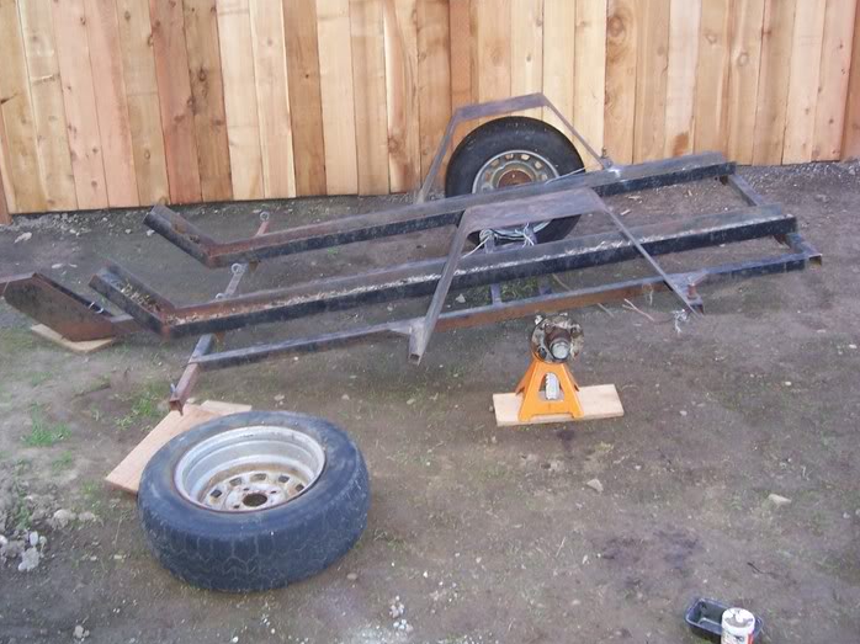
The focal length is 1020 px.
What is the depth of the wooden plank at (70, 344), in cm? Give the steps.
Edge pixels: (30, 327), (111, 344)
Physical span ≈ 29.4 cm
Span in pixels = √((111 − 30)² + (344 − 327)²) = 83 px
Depth = focal length × physical span ÷ span in pixels = 1020 × 29.4 ÷ 83 = 361.3 cm
